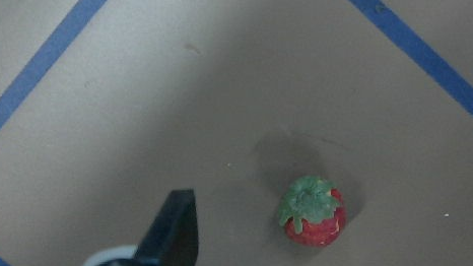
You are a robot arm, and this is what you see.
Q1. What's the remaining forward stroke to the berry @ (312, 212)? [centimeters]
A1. 5.6 centimeters

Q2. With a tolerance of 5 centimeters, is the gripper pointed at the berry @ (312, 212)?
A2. yes

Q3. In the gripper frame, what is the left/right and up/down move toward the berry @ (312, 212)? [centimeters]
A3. 0.8 centimeters left; 3.2 centimeters down

